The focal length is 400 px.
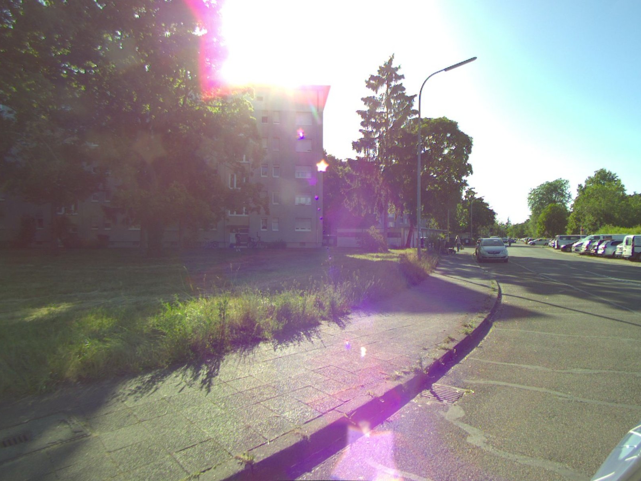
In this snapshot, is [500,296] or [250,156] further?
[250,156]

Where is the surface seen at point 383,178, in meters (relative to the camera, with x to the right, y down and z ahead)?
(5.50, -5.23, 34.39)

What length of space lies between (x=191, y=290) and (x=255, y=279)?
2.95 metres

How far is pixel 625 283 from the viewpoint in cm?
1284

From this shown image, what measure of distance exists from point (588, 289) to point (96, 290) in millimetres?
13022

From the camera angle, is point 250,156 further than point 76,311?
Yes

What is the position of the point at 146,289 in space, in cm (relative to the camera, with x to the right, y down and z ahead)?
(-378, 103, 870)

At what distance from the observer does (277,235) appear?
40.8 meters

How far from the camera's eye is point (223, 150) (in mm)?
21358

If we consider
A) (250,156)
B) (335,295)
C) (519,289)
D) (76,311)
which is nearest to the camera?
(76,311)

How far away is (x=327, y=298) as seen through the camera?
8.03 m

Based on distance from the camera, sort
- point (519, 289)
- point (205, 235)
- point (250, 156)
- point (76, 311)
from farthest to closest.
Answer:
point (205, 235)
point (250, 156)
point (519, 289)
point (76, 311)

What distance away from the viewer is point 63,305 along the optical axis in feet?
22.8

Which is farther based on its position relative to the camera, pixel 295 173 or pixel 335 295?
pixel 295 173

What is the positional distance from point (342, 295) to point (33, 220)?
41.8 metres

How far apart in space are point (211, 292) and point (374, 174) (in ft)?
88.2

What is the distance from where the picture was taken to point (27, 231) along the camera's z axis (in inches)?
1400

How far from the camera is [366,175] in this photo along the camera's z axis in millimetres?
33633

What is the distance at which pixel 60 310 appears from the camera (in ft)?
21.5

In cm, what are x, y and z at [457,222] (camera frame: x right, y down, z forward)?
(2700, -337, 7787)

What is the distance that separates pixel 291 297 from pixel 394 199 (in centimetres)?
2606

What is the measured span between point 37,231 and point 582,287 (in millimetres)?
44480

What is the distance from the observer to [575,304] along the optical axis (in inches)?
360
